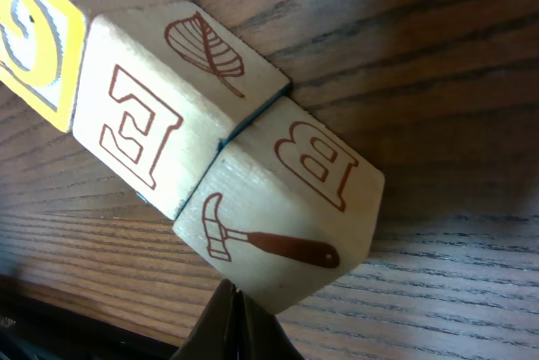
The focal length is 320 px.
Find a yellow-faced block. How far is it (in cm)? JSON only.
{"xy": [21, 50], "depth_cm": 6.3}
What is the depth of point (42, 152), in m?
0.140
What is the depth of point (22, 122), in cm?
13.6
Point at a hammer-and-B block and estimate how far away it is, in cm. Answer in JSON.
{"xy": [289, 220], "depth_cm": 5.7}
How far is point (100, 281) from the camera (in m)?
0.179
